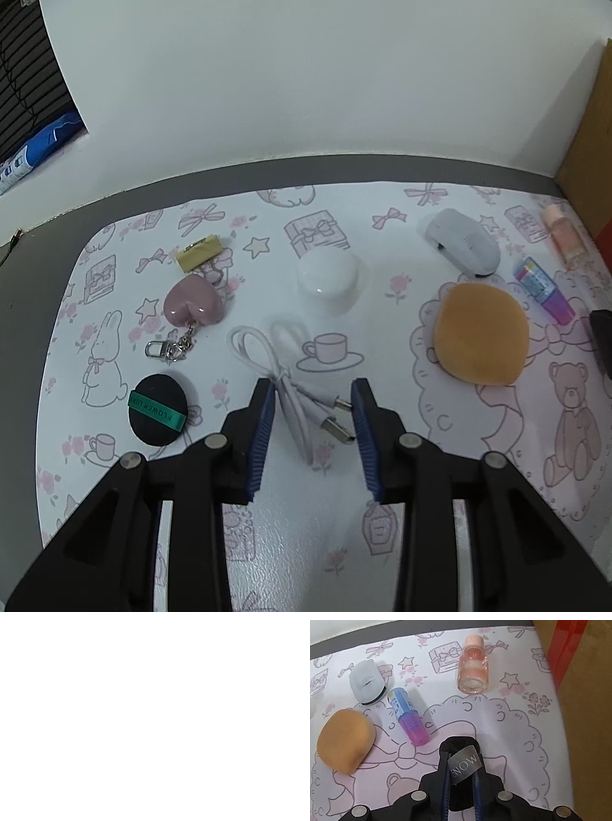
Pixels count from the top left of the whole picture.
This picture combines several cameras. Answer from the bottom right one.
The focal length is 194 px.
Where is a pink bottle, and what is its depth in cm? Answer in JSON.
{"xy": [473, 665], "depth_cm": 17.1}
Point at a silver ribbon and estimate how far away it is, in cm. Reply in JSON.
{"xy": [465, 762], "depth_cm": 10.1}
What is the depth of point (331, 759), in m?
0.149
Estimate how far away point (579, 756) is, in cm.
11.6
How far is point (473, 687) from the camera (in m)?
0.167
